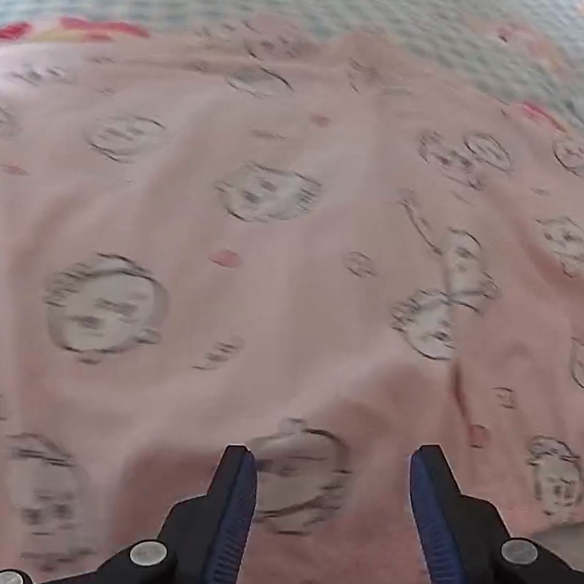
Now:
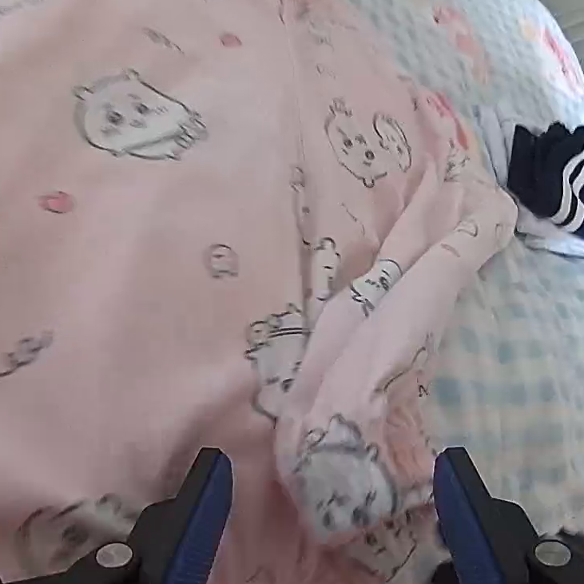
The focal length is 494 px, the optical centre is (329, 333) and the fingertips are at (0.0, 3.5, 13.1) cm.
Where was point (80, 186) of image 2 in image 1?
[240, 245]
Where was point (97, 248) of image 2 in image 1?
[263, 279]
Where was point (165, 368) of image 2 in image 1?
[335, 345]
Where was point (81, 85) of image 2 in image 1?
[218, 181]
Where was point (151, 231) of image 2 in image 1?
[301, 260]
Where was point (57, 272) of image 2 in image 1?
[237, 300]
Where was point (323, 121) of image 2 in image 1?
[418, 151]
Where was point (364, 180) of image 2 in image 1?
[473, 185]
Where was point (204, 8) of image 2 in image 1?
[292, 103]
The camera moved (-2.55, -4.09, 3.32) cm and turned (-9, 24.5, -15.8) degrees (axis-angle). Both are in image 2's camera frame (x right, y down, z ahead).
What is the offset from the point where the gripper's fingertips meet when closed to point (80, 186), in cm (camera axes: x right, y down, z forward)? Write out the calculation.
Same point in image 1: (240, 245)
Lens distortion: too large to triangulate
Depth by eye ≈ 12.3 cm
Right of the camera ≈ -7.1 cm
Down from the camera ≈ -4.2 cm
From the fingertips = (right, down, depth) − fingertips = (-7.1, -4.2, 12.3) − (0.0, 3.5, 13.1) = (-7.1, -7.7, -0.8) cm
Would closing now pinch that exact spot? no
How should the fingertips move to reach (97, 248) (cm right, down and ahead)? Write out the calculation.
Same point in image 1: (263, 279)
Lens distortion: significant, but it mostly cancels in the depth
With the camera's turn undone = (263, 279) rotated by (9, -24.5, 15.8) degrees = (49, 130)
Parallax in y = 130 − 248 = -118 px
Pixels from centre = 130 − 333 = -203 px
Depth = (focal length × move down − pixels from centre × move ahead) / parallax = (494 × (-4.09) − (-203) × 3.32) / (-118) = (-2020.46 − (-673.96)) / (-118) = -1346.5 / (-118) = 11.4 cm
Right of the camera ≈ -5.9 cm
Down from the camera ≈ -2.1 cm
From the fingertips = (right, down, depth) − fingertips = (-5.9, -2.1, 11.4) − (0.0, 3.5, 13.1) = (-5.9, -5.6, -1.7) cm
Would closing now pinch that exact spot? no
